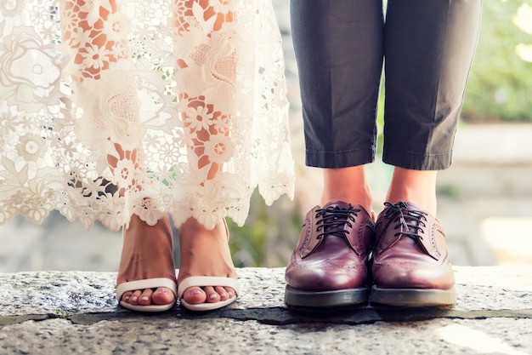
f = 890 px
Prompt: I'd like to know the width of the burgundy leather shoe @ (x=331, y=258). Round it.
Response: 0.1 metres

